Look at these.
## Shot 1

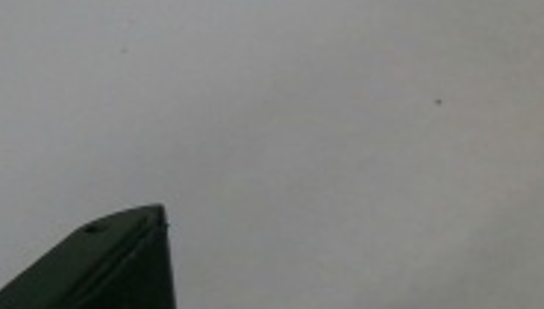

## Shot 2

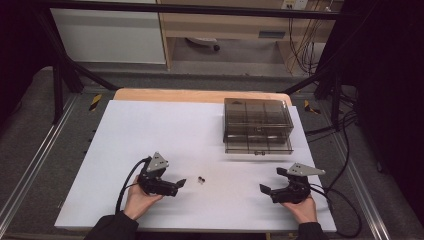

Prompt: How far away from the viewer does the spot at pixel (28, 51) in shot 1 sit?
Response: 21 cm.

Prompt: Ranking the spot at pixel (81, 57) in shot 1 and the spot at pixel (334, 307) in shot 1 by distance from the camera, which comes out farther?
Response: The spot at pixel (81, 57) in shot 1.

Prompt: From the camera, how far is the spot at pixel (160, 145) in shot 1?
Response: 18 cm.

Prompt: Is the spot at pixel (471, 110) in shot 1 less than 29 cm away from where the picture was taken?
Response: Yes.

